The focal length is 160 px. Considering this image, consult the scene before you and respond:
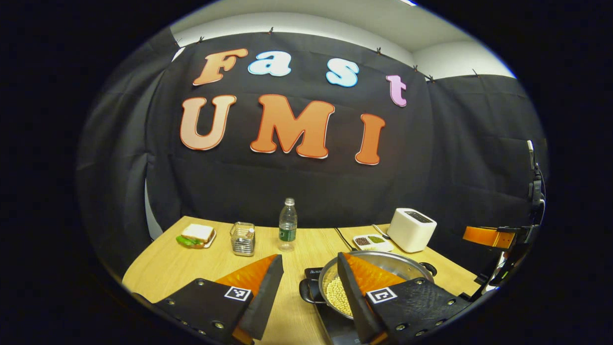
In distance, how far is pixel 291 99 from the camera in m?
0.694

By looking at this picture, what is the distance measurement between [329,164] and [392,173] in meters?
0.407

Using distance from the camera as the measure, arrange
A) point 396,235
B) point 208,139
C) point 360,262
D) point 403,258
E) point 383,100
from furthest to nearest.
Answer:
point 383,100 > point 208,139 > point 396,235 > point 403,258 > point 360,262

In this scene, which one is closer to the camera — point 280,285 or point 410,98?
point 280,285

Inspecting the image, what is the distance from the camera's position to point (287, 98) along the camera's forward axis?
68.9 cm

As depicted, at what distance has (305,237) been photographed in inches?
25.03

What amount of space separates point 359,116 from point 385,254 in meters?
0.724

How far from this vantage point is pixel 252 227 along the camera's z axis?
0.527 meters

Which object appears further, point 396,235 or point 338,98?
point 338,98

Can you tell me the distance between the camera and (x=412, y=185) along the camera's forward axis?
0.888m

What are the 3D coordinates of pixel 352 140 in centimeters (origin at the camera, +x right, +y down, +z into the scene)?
(23.7, -18.6, 77.5)

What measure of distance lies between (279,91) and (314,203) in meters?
0.667

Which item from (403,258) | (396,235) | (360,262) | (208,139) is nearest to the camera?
(360,262)

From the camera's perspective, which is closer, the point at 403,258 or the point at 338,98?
the point at 403,258

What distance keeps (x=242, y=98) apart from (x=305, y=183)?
1.890ft

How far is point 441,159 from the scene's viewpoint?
2.456ft

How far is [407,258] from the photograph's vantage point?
296 mm

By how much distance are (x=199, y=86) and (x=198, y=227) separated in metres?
0.787

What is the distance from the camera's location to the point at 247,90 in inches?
25.33

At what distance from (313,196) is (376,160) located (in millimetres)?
412

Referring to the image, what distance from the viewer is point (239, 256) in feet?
1.439

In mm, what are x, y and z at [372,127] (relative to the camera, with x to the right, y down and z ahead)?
(353, -279, 773)

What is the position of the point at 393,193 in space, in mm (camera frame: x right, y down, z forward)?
(537, 144, 873)
